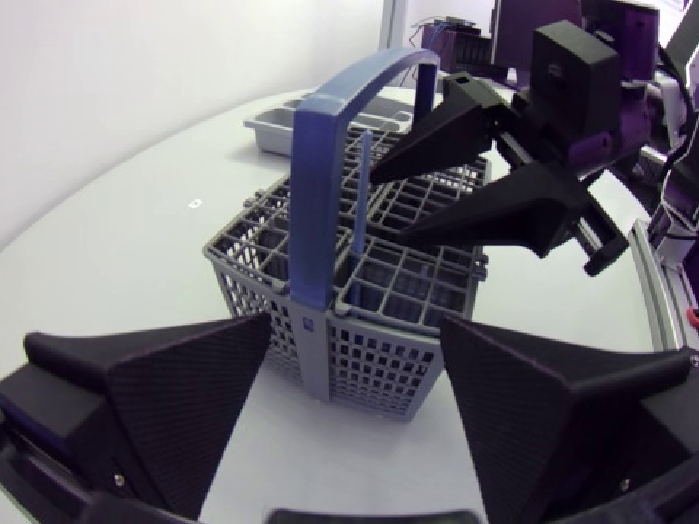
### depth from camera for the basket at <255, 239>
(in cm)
19.4 cm

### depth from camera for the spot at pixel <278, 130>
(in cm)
46.8 cm

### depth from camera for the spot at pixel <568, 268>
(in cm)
35.2 cm

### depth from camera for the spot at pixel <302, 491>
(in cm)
18.3 cm

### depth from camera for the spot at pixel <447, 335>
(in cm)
10.0 cm

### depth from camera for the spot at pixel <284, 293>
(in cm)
17.1 cm

